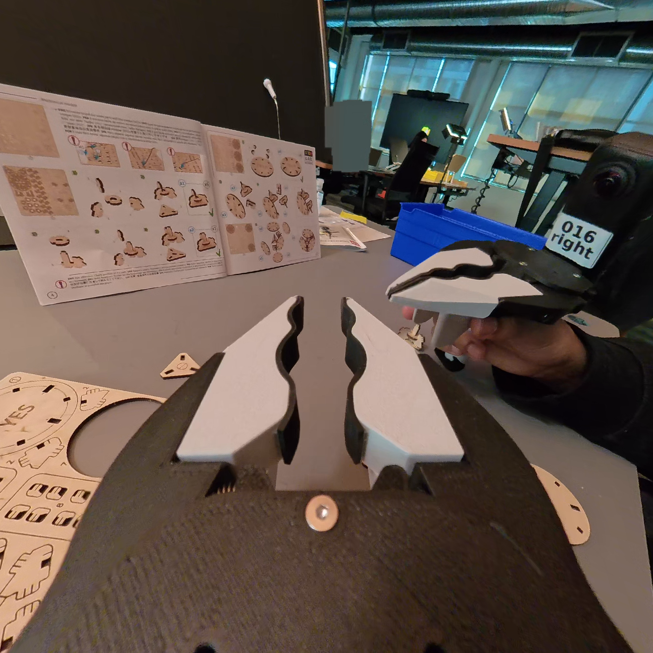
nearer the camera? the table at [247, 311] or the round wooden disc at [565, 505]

The round wooden disc

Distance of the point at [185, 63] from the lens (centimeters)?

29.6 centimeters

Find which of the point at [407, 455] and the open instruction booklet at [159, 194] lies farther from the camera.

The open instruction booklet at [159, 194]

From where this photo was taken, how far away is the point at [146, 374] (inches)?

8.2 inches

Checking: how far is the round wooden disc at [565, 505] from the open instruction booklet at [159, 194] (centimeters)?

44.7 centimeters

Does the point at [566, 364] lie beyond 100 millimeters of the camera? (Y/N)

Y

